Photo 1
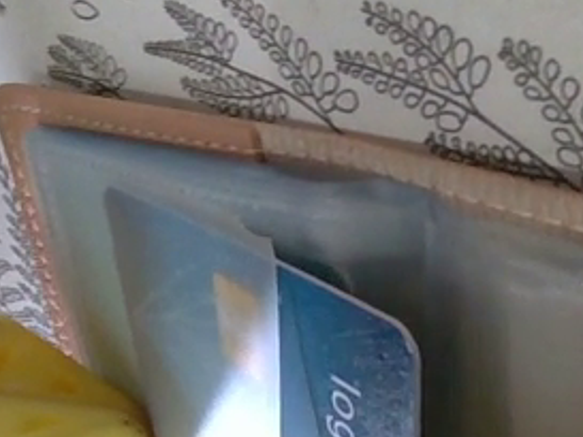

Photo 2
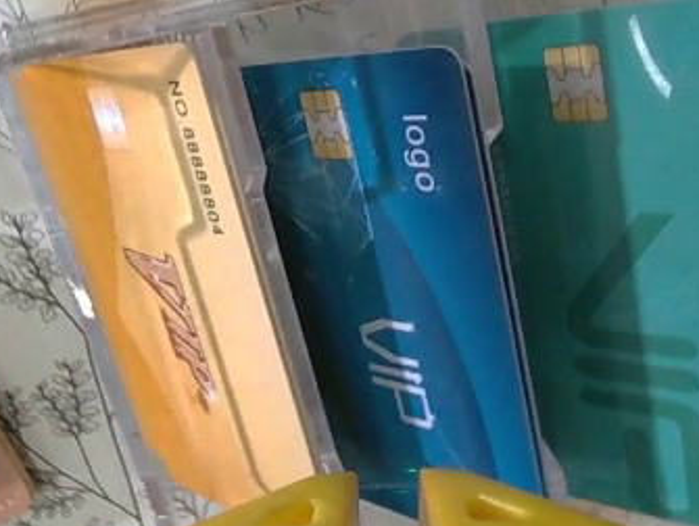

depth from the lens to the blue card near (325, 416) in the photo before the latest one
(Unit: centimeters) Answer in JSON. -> {"result_cm": 9}
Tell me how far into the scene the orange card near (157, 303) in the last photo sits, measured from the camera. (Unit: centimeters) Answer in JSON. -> {"result_cm": 15}
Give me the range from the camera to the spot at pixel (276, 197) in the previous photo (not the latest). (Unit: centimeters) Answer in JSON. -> {"result_cm": 9}
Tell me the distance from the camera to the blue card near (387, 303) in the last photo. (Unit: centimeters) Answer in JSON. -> {"result_cm": 13}
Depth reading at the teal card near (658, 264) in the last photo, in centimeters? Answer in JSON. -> {"result_cm": 12}
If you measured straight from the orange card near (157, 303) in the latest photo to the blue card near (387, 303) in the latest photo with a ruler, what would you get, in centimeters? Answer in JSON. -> {"result_cm": 4}
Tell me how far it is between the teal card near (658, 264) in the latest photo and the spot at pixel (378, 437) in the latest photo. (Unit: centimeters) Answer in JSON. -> {"result_cm": 6}
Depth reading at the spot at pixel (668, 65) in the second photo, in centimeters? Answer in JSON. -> {"result_cm": 10}
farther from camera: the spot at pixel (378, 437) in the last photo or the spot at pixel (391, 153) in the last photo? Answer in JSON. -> {"result": "spot at pixel (378, 437) in the last photo"}
